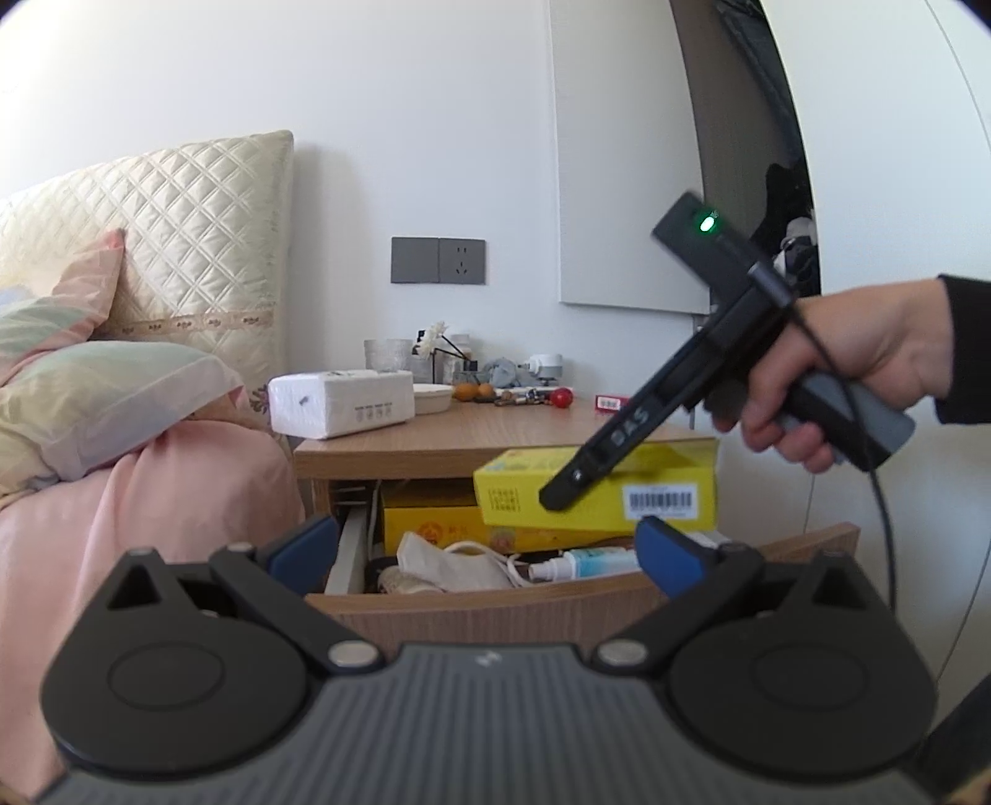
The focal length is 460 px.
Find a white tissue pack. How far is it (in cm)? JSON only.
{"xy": [314, 404], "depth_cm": 39.6}
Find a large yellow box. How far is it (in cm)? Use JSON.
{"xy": [666, 479], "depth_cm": 23.8}
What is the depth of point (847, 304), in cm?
16.7
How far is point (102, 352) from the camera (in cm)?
33.2
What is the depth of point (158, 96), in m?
0.60
